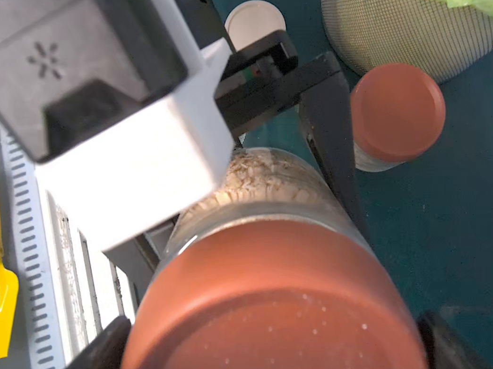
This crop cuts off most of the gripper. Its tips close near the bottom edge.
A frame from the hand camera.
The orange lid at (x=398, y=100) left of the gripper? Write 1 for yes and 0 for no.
0
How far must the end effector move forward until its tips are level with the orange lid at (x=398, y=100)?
around 212 millimeters
